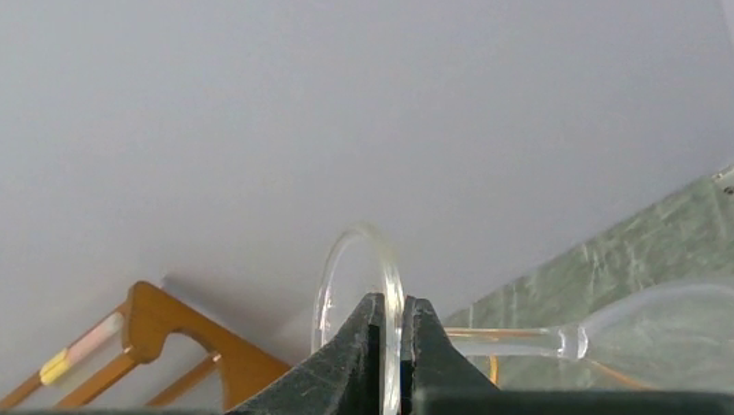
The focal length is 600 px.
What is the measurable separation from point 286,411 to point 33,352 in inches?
31.55

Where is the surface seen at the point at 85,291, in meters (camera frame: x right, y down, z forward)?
(-0.319, 0.096, 0.702)

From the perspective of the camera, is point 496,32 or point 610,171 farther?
point 610,171

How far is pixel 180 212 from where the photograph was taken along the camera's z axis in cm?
64.6

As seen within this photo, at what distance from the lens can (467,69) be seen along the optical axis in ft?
1.844

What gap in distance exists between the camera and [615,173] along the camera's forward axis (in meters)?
0.652

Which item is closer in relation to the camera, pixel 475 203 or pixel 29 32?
pixel 29 32

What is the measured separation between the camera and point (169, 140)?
59.0 cm

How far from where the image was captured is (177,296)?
28.37 inches

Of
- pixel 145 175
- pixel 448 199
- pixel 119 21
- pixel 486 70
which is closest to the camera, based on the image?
pixel 119 21

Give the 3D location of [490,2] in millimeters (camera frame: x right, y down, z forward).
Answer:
(110, -180, 523)

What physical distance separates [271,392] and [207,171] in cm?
54.8

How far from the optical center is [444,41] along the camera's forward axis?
544mm

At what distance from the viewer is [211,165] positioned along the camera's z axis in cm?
61.1

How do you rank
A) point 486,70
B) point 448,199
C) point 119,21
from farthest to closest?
point 448,199 > point 486,70 > point 119,21

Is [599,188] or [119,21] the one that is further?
[599,188]

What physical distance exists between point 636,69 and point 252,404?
58.6 centimetres

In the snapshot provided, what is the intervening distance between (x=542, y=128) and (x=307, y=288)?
1.100 feet

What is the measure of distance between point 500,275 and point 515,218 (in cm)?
9.3

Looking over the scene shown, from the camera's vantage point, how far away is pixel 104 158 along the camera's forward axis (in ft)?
1.965

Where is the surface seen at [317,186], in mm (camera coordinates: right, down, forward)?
(-51, -21, 636)

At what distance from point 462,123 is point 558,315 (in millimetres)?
254

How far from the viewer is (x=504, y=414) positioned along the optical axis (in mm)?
35
